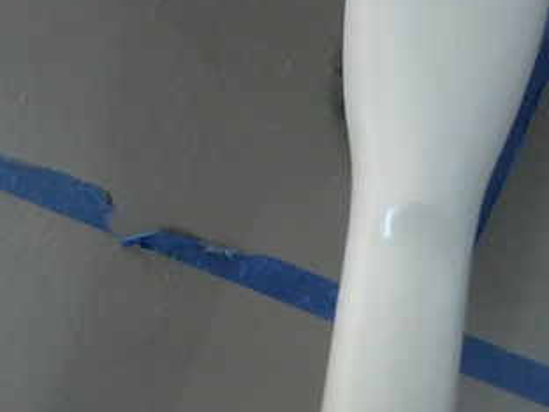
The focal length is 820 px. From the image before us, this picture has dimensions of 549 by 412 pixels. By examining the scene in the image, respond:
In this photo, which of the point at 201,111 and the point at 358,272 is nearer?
the point at 358,272

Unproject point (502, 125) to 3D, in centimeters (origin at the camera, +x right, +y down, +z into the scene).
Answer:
(4.4, -1.6, 15.8)

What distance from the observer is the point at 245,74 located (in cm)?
20.0

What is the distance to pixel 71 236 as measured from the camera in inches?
8.02

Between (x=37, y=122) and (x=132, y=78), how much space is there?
0.026 m

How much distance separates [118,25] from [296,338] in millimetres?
89

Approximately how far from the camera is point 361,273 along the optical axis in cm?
16.0

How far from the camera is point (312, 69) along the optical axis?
0.199 metres

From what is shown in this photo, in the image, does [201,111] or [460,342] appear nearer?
[460,342]

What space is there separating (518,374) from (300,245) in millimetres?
65

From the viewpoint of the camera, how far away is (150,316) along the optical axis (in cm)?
20.6

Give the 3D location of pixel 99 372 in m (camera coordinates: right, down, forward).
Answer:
(-0.044, 0.042, 0.207)

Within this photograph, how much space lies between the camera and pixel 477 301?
0.205 m

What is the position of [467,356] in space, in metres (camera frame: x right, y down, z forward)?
(0.049, 0.038, 0.206)

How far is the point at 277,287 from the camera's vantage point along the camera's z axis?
205 mm

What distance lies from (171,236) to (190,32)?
0.164 feet

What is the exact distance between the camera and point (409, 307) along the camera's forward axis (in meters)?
0.156

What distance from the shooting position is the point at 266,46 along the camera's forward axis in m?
0.199

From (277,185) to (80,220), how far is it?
50 mm
